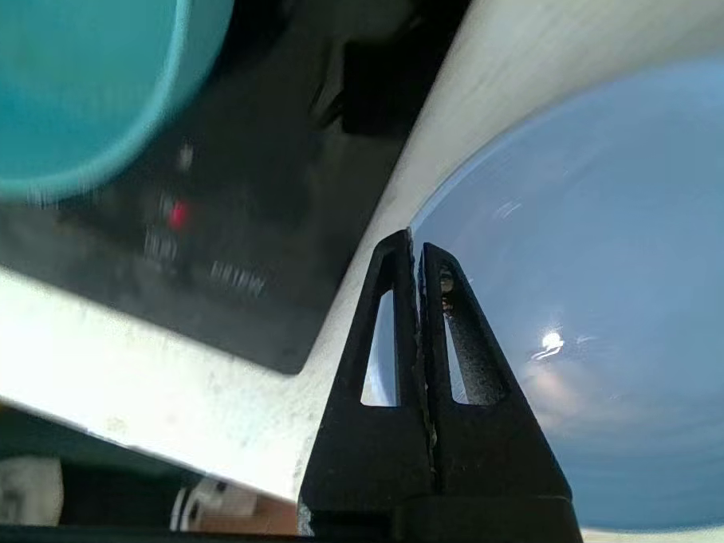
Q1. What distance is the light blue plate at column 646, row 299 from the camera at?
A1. 19.2 centimetres.

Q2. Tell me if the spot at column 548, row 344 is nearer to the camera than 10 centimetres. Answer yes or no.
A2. No.

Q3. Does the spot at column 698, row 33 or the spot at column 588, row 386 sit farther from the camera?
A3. The spot at column 588, row 386.

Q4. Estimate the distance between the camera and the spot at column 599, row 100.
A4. 15.8 centimetres.

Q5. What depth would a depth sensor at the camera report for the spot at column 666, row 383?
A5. 20.7 centimetres.

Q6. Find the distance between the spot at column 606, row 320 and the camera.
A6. 19.6 centimetres.

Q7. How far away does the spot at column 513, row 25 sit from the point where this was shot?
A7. 15.7 centimetres.

